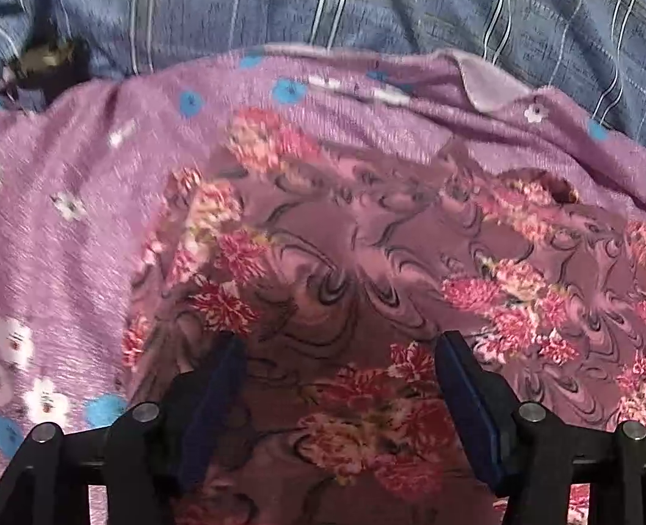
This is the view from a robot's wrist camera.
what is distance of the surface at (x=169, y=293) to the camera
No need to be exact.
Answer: That's 11 cm.
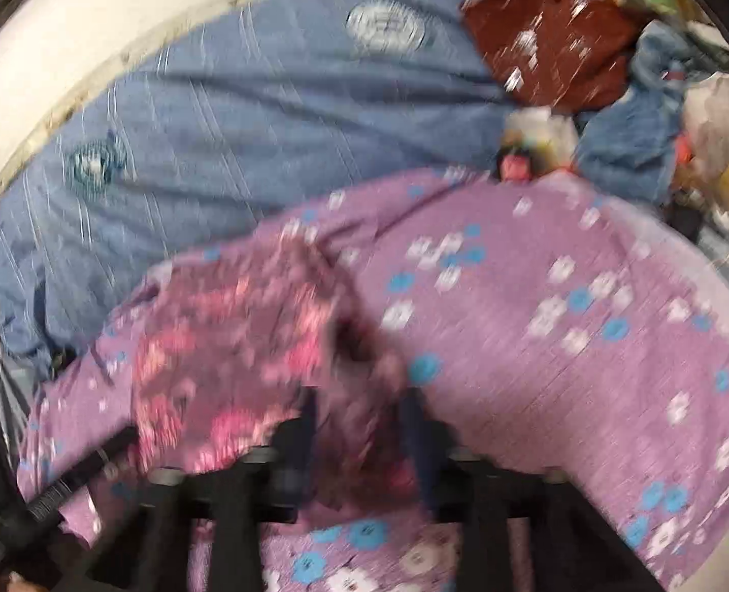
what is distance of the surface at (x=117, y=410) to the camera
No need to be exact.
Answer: That's 25 cm.
